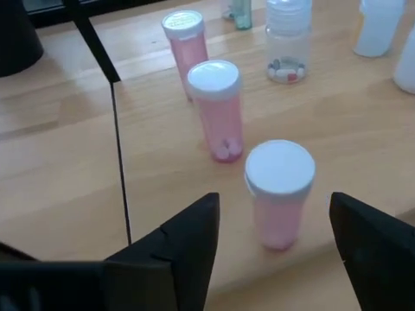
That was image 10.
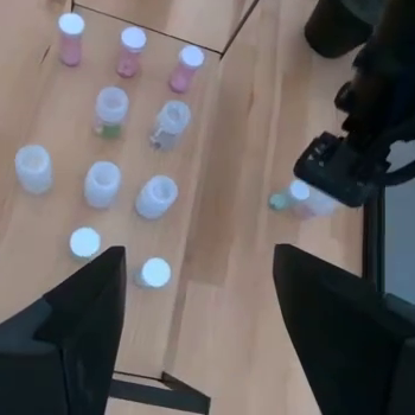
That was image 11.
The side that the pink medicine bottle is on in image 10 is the right.
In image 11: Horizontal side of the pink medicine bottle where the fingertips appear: right
